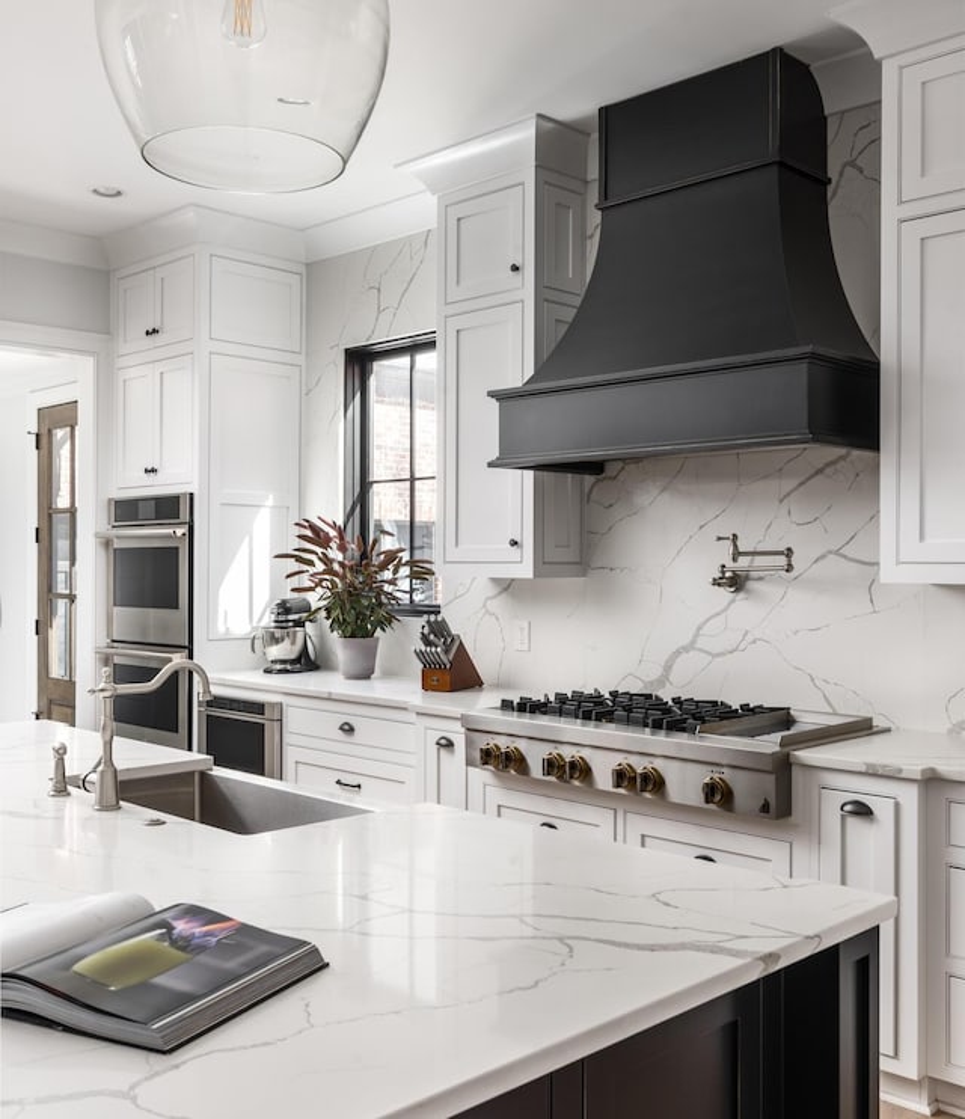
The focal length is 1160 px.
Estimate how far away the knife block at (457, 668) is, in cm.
427.0
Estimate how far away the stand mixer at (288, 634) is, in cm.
495.3
